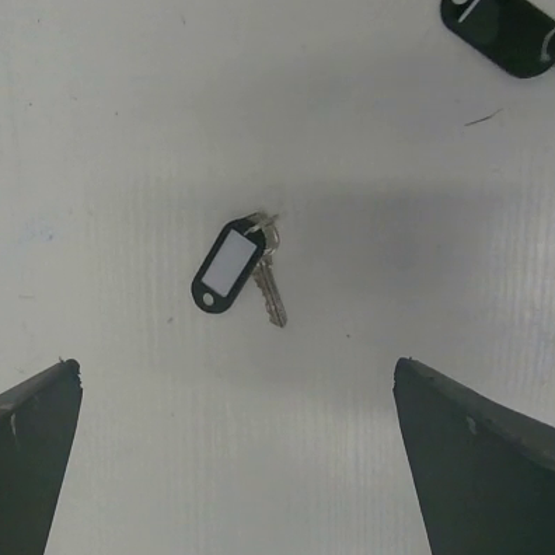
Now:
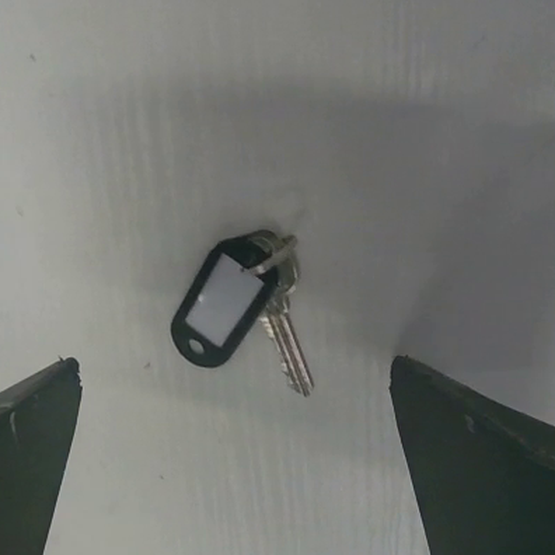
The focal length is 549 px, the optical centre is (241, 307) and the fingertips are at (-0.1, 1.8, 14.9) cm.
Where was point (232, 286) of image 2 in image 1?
[235, 252]
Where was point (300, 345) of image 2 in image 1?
[278, 291]
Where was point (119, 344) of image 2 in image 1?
[151, 305]
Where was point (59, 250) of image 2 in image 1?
[114, 239]
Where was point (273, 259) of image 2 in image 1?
[260, 225]
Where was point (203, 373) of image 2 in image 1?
[212, 319]
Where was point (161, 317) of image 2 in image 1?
[183, 282]
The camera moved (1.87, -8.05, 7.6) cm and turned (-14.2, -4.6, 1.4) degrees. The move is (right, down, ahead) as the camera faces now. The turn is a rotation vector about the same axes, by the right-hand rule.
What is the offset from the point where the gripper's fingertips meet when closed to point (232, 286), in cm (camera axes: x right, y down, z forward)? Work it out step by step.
Match in image 1: (235, 252)
Lens distortion: small
Corrected for the turn = (235, 252) rotated by (14.2, 4.6, -1.4) degrees = (277, 107)
Parallax in y = 107 - 286 = -179 px
Pixels from centre = 107 - 307 = -200 px
Depth = (focal length × move down - pixels from centre × move ahead) / parallax = (549 × (-8.05) - (-200) × 7.6) / (-179) = (-4419.45 - (-1520)) / (-179) = -2899.45 / (-179) = 16.2 cm
Right of the camera = (x - centre x) × depth / focal length = (232 - 241) × 16.2 / 549 = -0.3 cm
Down from the camera = (y - centre y) × depth / focal length = (286 - 307) × 16.2 / 549 = -0.6 cm
From the fingertips = (right, down, depth) - fingertips = (-0.3, -0.6, 16.2) - (-0.1, 1.8, 14.9) = (-0.2, -2.4, 1.3) cm
Between the fingers? no
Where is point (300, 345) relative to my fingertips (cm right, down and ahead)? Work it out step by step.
Match in image 1: (278, 291)
Lens distortion: small
Corrected for the turn = (278, 291) rotated by (14.2, 4.6, -1.4) degrees = (323, 149)
Parallax in y = 149 - 345 = -196 px
Pixels from centre = 149 - 307 = -158 px
Depth = (focal length × move down - pixels from centre × move ahead) / parallax = (549 × (-8.05) - (-158) × 7.6) / (-196) = (-4419.45 - (-1200.8)) / (-196) = -3218.65 / (-196) = 16.4 cm
Right of the camera = (x - centre x) × depth / focal length = (300 - 241) × 16.4 / 549 = 1.8 cm
Down from the camera = (y - centre y) × depth / focal length = (345 - 307) × 16.4 / 549 = 1.1 cm
From the fingertips = (right, down, depth) - fingertips = (1.8, 1.1, 16.4) - (-0.1, 1.8, 14.9) = (1.9, -0.7, 1.5) cm
Between the fingers? maybe
